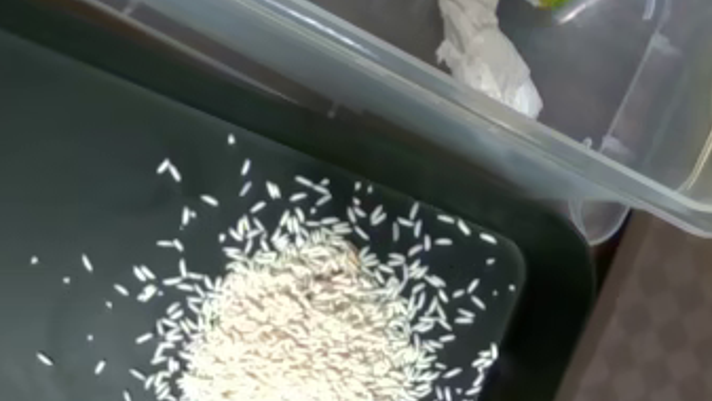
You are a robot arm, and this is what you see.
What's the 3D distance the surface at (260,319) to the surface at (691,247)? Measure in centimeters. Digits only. 17.9
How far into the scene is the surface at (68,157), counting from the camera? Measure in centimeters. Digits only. 25.7
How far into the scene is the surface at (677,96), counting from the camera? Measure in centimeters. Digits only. 28.1
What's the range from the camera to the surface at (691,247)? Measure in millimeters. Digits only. 283
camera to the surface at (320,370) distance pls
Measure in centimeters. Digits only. 26.2
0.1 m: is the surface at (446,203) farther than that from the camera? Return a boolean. True
